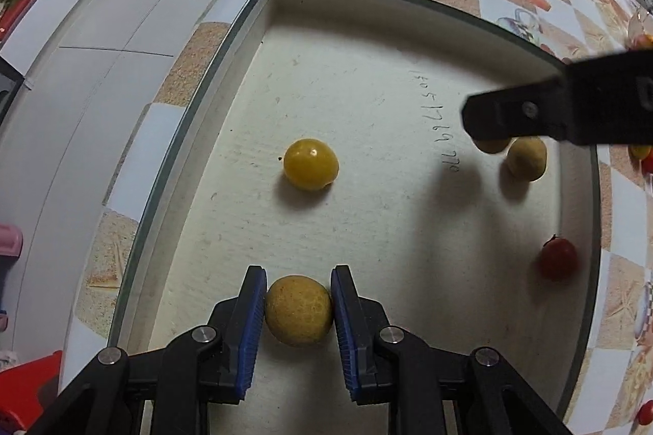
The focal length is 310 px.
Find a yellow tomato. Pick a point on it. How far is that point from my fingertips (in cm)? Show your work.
Where the fingertips would meet: at (298, 275), depth ~ 13.1 cm
Yellow tomato: at (311, 164), depth ~ 13.0 cm
Forward = object depth - fingertip depth = 13.0 - 13.1 = -0.1 cm
Right of the fingertips ~ 0.5 cm
Down from the fingertips ~ -4.7 cm
Total distance = sqrt(forward**2 + right**2 + down**2) = sqrt((-0.1)**2 + 0.5**2 + (-4.7)**2) = 4.7 cm
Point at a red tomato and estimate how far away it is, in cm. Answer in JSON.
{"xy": [557, 256], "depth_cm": 11.8}
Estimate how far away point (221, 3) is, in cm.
18.4
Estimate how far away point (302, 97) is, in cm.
16.0
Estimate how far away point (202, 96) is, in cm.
13.0
